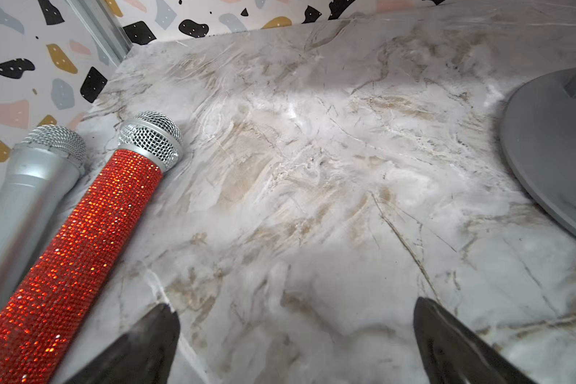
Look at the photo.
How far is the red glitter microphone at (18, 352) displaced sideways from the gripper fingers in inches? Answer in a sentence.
Relative to the jaws, the side-to-side position of the red glitter microphone at (18, 352) is 5.7 inches to the left.
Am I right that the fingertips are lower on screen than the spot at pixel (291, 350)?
No.
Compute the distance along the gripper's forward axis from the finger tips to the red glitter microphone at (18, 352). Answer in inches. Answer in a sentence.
Along the tool axis, the red glitter microphone at (18, 352) sits beyond the tool tip by 0.5 inches.
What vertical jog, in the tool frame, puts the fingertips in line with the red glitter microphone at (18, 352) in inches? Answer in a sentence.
On the wrist cam picture, the red glitter microphone at (18, 352) is away from where the fingers aim, vertically, by 1.8 inches down.
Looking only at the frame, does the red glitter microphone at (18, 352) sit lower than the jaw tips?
Yes.
